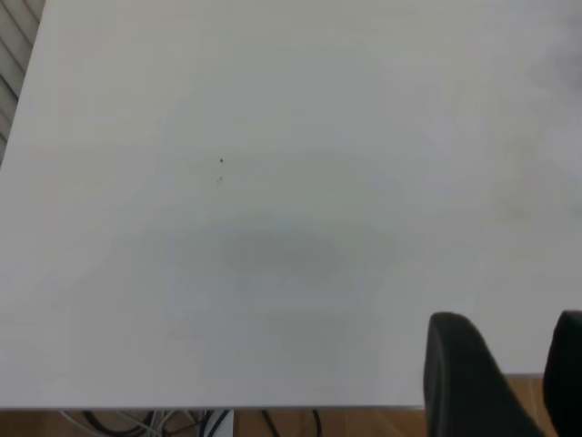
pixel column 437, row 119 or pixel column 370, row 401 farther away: Pixel column 437, row 119.
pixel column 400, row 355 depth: 0.47 m.
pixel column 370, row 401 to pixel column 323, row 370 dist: 0.04 m.
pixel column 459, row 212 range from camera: 0.53 m.
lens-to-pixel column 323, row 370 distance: 0.46 m.
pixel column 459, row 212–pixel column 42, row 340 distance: 0.39 m.
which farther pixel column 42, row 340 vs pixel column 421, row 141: Pixel column 421, row 141.
